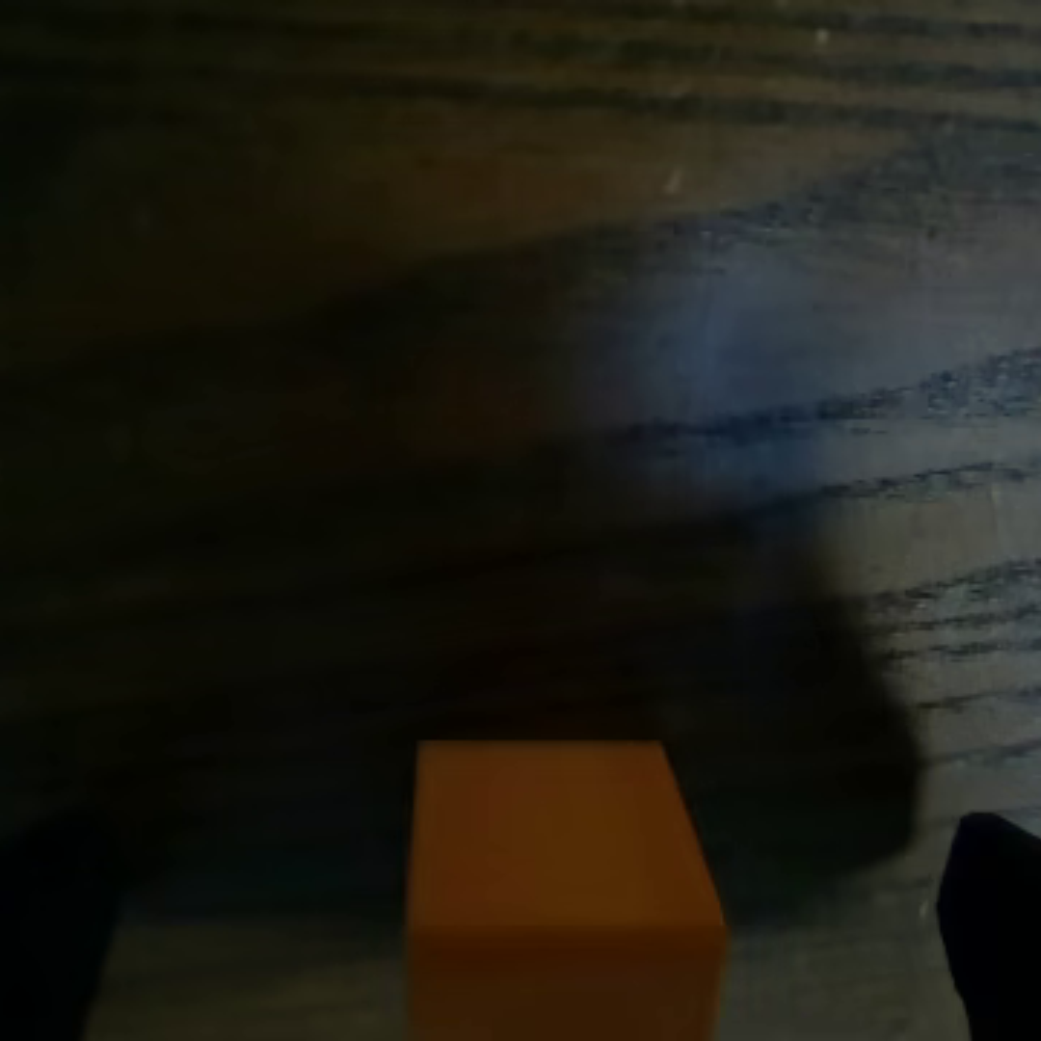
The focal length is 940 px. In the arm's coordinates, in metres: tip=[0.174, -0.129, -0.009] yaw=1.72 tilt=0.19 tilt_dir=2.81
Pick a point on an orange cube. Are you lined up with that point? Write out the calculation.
Orange cube: pixel (565, 886)
Spot straight below the gripper: (519, 868)
Gap right in the image ≈ 0.003 m
Gap up in the image ≈ 0.011 m
Image right, in the arm's axes = (cos(yaw), sin(yaw)) = (cos(1.72), sin(1.72)) = (-0.149, 0.989)
Image up, in the arm's axes = (-sin(yaw), cos(yaw)) = (-0.989, -0.149)
Move = gap right × image right + gap up × image up = 0.003 × (-0.149, 0.989) + 0.011 × (-0.989, -0.149) = (-0.011, 0.001) m
Goal = tip + move = (0.174, -0.129) + (-0.011, 0.001) = (0.163, -0.128) m
Distance to move = √((-0.011)² + 0.001²) = 0.011 m
Lined up (within 0.02 m)? 0.011 < 0.02, so yes
